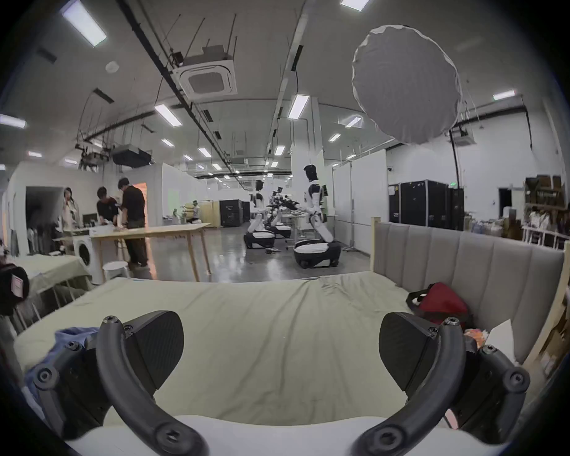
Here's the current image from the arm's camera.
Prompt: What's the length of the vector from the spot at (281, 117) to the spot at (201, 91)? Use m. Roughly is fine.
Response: 4.2 meters.

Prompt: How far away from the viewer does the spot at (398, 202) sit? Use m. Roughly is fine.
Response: 3.9 meters.

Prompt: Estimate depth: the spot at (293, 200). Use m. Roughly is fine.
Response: 2.4 meters.

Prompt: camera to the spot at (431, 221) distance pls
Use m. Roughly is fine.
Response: 2.9 meters.

